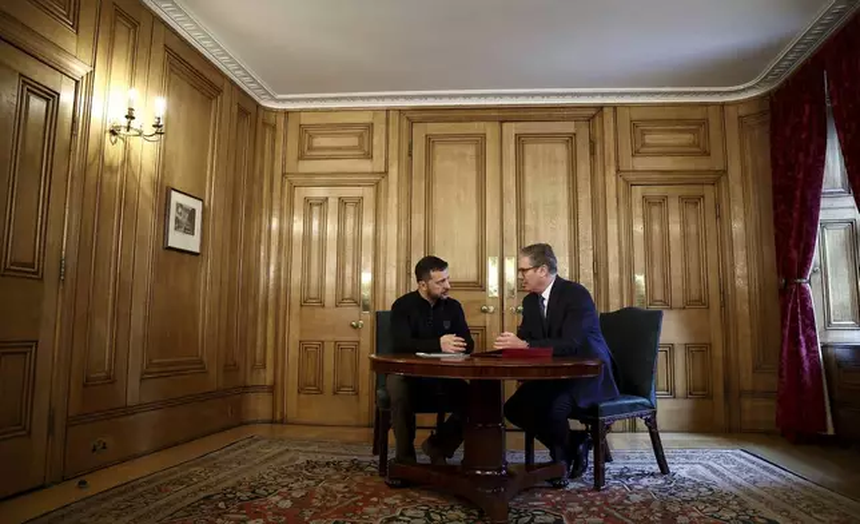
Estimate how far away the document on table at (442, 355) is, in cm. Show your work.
Opposite edges: (414, 354), (468, 355)
Physical size: about 24.0 cm
Size in the image = sqrt((468 - 414)^2 + (355 - 354)^2) = 54 px
Focal length: about 600 px
Depth = focal length * physical size / size in the image = 600 * 24.0 / 54 = 266.7 cm
